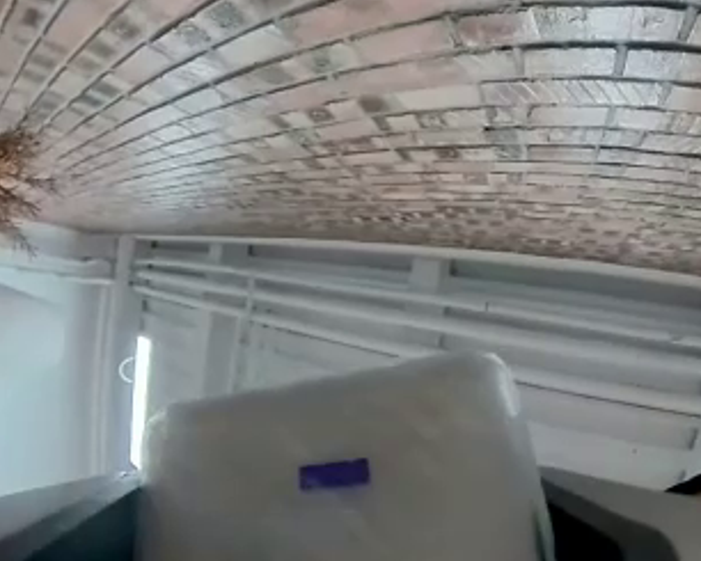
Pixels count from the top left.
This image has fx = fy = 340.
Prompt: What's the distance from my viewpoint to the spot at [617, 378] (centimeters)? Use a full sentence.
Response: The camera is separated from the spot at [617, 378] by 128.3 centimeters.

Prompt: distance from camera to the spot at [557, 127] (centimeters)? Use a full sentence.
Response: Looking through the camera, the spot at [557, 127] is about 45.2 centimeters away.

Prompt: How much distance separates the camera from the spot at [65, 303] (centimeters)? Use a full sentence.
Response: The spot at [65, 303] sits 273.7 centimeters from the camera.

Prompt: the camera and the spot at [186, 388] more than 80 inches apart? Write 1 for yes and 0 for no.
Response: 1

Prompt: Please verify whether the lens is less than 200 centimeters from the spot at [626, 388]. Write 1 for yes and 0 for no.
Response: 1

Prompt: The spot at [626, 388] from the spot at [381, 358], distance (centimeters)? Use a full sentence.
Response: A straight line from the spot at [626, 388] to the spot at [381, 358] would be 125.9 centimeters long.

